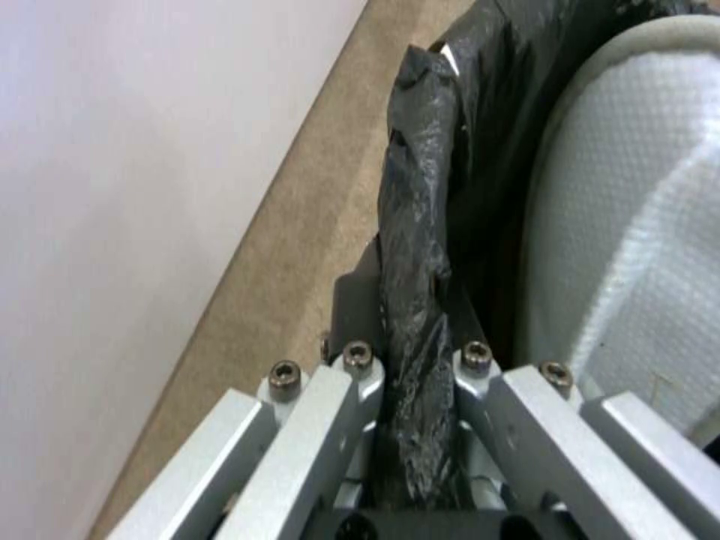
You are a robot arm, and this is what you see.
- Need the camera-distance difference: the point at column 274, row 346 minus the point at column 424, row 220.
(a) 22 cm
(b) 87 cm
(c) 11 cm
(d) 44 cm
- (d)
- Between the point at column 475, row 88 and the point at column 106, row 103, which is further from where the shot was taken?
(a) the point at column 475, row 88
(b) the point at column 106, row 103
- (b)
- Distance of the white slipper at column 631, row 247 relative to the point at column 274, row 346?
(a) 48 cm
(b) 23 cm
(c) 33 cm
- (a)
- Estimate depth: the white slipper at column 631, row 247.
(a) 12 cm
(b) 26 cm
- (a)
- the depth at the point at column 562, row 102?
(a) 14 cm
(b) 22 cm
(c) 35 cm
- (a)
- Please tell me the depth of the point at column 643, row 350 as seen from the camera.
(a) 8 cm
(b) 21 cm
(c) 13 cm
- (c)
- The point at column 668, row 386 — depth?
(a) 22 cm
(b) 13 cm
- (b)
